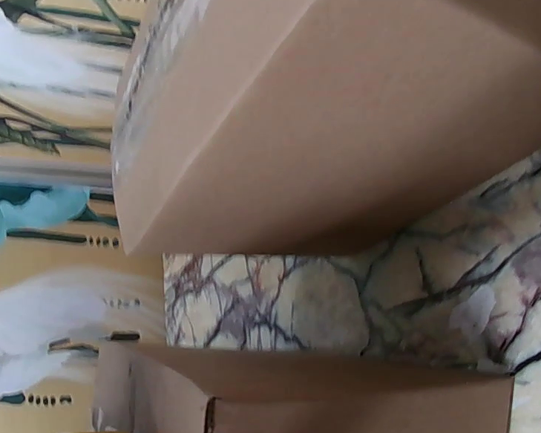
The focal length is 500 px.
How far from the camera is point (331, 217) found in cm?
27.0

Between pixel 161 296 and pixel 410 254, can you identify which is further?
pixel 161 296

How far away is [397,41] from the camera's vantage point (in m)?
0.135

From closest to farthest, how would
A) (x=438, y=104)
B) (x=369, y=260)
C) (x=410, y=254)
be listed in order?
(x=438, y=104) → (x=410, y=254) → (x=369, y=260)

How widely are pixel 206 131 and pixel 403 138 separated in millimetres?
78

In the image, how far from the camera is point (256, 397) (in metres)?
0.155

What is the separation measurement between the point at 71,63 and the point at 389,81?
0.563m

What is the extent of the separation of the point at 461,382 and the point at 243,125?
14.8 cm

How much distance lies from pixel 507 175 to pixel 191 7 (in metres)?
0.177

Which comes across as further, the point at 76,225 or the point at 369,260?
the point at 76,225

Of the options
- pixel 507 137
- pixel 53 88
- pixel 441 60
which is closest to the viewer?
pixel 441 60

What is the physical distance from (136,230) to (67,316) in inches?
23.86

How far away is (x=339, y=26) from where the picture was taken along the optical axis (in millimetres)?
127

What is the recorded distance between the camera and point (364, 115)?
17.4 centimetres

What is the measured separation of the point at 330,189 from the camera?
23.2cm

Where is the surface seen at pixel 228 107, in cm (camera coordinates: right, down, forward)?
(-1.3, -3.6, 16.0)

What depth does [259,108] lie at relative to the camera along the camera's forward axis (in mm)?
160

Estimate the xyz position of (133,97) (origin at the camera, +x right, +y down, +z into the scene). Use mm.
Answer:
(-70, -63, 249)

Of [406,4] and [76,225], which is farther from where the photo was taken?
[76,225]

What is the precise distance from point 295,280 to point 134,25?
365 mm

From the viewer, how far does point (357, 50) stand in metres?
0.137

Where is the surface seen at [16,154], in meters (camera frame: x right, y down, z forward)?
(-0.437, -0.114, 0.783)

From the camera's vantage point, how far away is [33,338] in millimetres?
738
